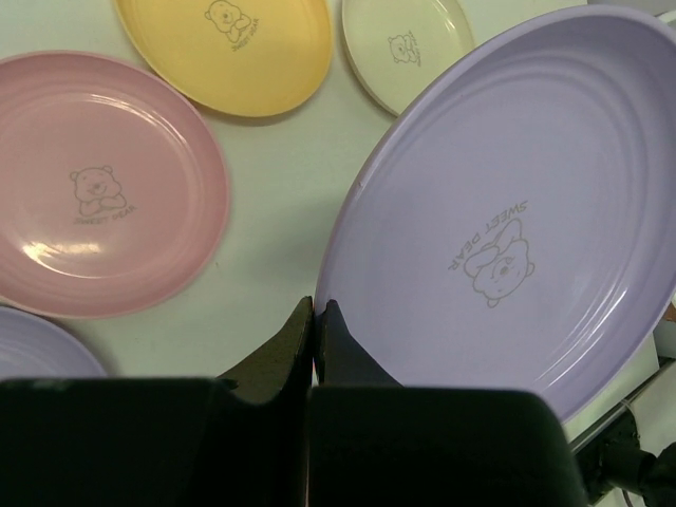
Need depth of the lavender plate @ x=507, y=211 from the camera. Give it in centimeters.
about 17.4 cm
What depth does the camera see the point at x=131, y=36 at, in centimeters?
about 32.6 cm
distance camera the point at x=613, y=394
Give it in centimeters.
about 66.9 cm
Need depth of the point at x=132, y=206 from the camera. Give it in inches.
about 13.2 in
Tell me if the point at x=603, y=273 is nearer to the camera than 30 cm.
yes
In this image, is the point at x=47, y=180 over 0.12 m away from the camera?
yes
